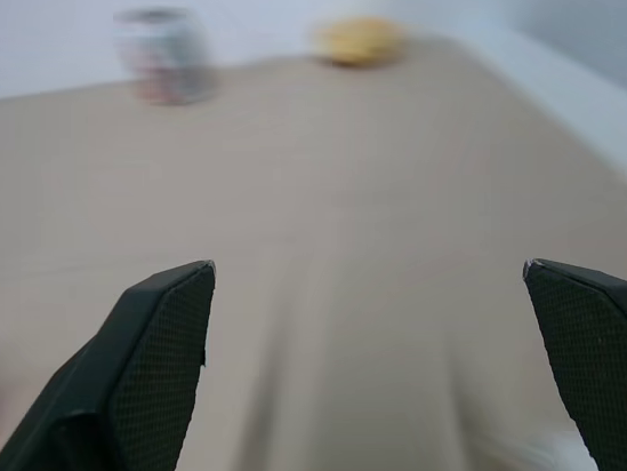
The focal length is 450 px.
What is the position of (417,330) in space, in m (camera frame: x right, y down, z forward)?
(0.046, 0.042, 0.196)

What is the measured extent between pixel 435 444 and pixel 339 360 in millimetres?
51

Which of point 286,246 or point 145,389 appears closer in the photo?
point 145,389

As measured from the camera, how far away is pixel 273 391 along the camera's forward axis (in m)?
0.186

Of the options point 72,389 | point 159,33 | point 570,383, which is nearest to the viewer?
point 72,389

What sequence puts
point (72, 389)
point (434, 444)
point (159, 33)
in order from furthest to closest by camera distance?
point (159, 33) > point (434, 444) > point (72, 389)

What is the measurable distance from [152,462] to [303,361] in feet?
0.429

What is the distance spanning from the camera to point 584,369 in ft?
0.258

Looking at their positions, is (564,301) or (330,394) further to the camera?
(330,394)

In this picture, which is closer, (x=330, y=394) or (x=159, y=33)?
(x=330, y=394)

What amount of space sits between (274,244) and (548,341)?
0.187 m

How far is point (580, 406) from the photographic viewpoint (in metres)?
0.080

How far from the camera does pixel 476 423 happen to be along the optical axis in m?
0.159

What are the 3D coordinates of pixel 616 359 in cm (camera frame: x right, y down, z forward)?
(4.8, 2.0, 7.0)

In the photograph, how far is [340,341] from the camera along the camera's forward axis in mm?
200

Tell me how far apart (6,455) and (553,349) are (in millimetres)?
92

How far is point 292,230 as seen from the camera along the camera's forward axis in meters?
0.272

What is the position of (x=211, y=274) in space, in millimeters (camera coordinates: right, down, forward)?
(-22, 8, 97)

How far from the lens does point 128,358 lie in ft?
0.210

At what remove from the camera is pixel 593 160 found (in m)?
0.289

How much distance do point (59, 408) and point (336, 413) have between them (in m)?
0.131

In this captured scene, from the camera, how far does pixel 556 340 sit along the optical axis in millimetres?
88
